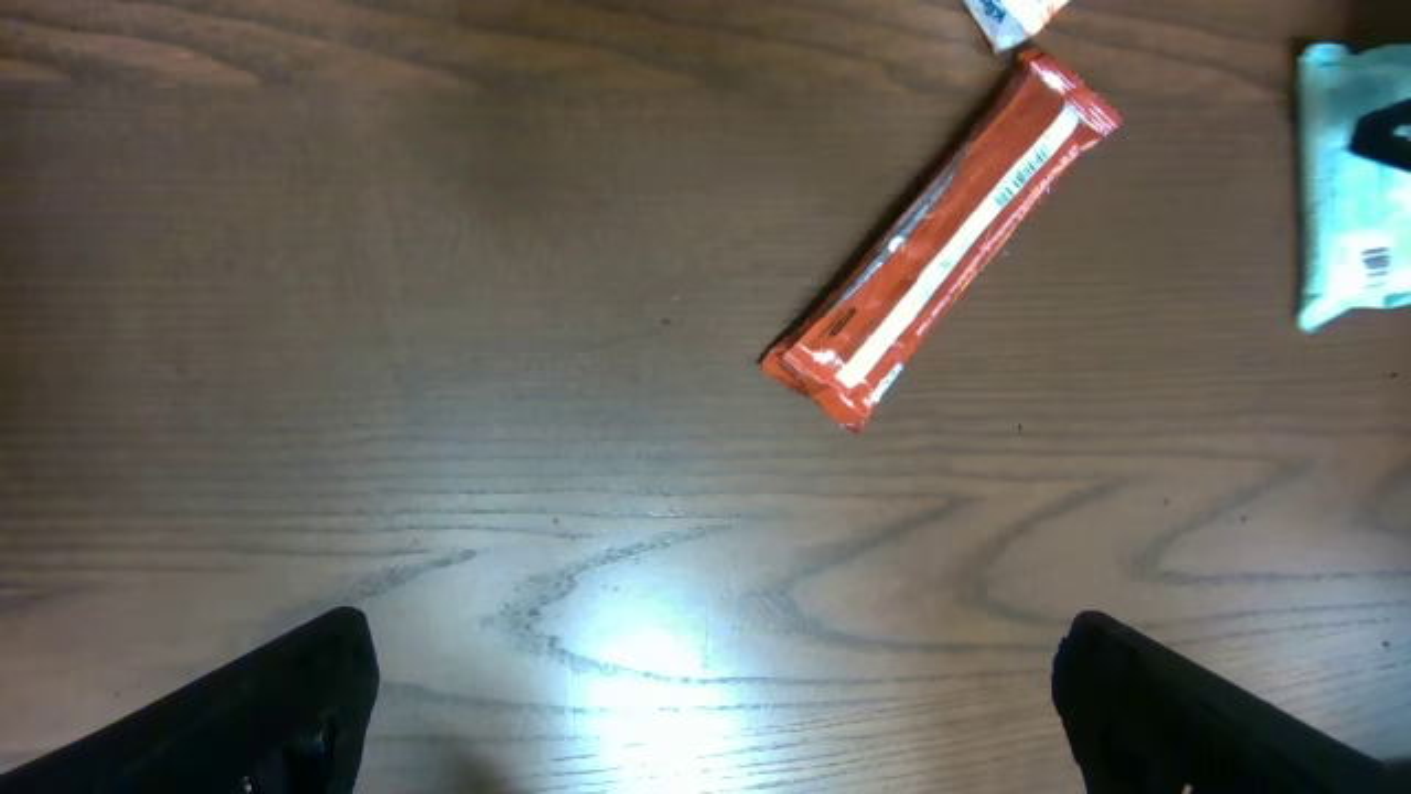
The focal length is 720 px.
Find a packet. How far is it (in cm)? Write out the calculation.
Location: (841, 356)
Opposite edges: (810, 395), (1079, 77)
Size in pixels = √((1079 - 810)² + (395 - 77)²) = 417 px
Physical size ≈ 17.2 cm
Distance from the camera = focal length · physical size / size in pixels = 720 · 17.2 / 417 = 29.7 cm
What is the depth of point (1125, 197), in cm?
33.6
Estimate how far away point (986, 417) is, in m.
0.333
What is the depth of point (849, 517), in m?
0.323
